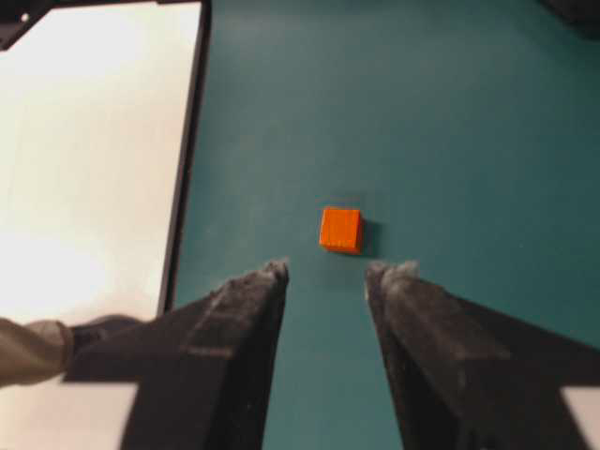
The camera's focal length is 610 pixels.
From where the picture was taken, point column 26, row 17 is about 0.49 meters away.
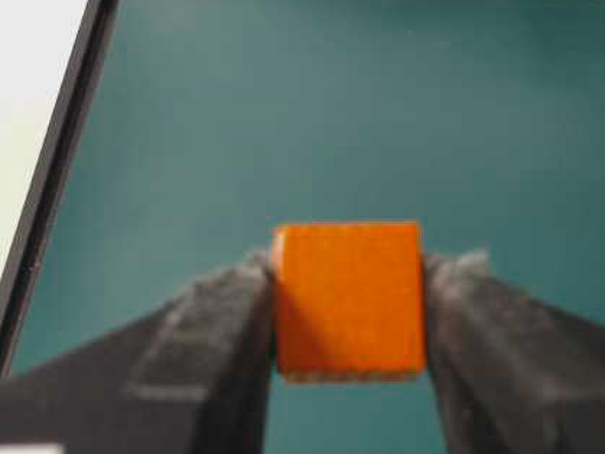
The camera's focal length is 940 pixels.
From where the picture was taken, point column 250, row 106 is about 0.36 meters away.
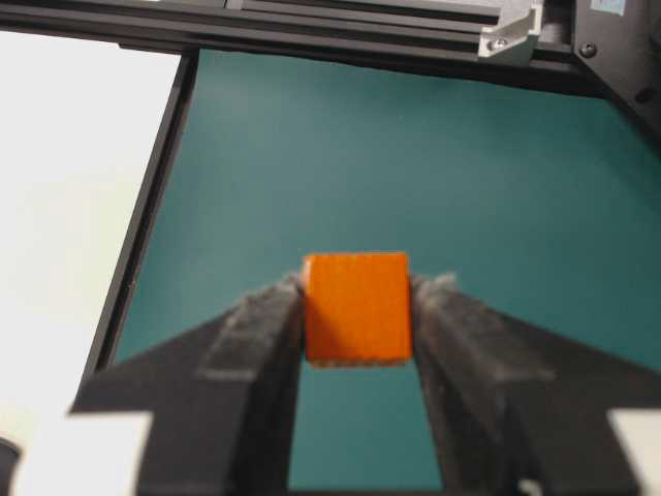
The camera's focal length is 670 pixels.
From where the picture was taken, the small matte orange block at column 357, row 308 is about 0.14 meters away.
